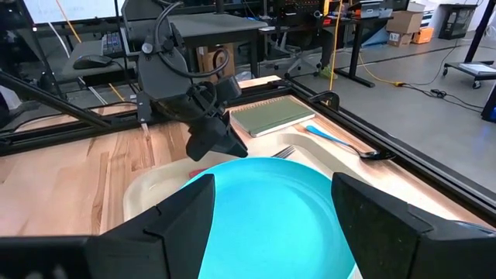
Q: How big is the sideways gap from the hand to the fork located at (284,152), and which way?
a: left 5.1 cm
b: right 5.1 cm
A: b
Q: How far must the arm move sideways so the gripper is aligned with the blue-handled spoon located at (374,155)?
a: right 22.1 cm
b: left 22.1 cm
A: a
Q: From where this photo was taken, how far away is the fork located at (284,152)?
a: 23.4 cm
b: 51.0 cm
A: b
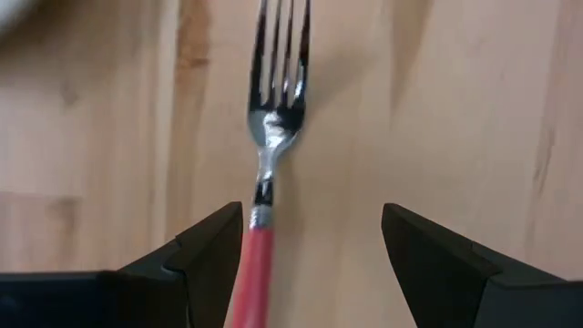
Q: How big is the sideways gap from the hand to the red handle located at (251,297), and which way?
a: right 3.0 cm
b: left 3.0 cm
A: b
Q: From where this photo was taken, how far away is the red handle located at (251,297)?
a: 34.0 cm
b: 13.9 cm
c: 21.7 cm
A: b
